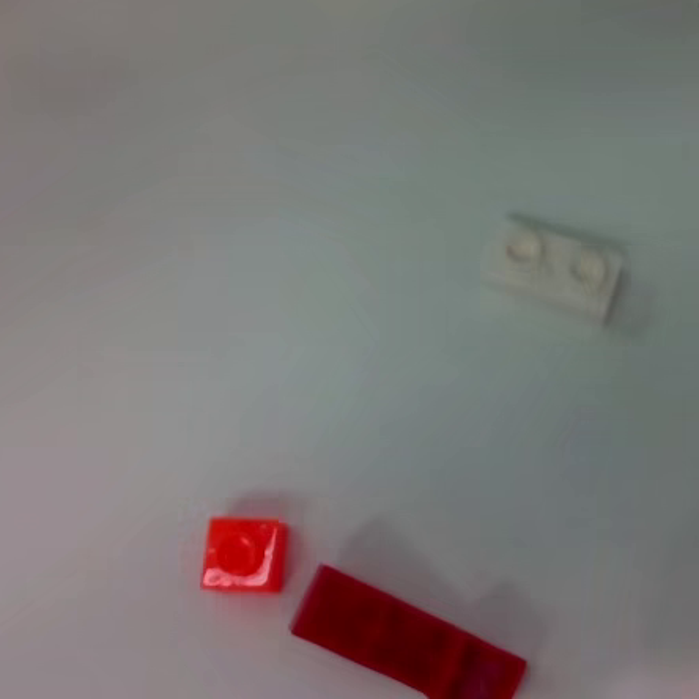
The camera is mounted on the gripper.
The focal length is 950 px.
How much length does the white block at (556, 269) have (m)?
around 0.034 m
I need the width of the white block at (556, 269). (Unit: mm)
18 mm wide.
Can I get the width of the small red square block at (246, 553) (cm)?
I'd put it at 1.8 cm.
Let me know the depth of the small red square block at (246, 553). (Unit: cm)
The small red square block at (246, 553) sits about 21.9 cm away.
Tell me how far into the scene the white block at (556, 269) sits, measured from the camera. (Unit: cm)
23.9 cm from the camera.
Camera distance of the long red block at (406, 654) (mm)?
Roughly 213 mm from the viewpoint.
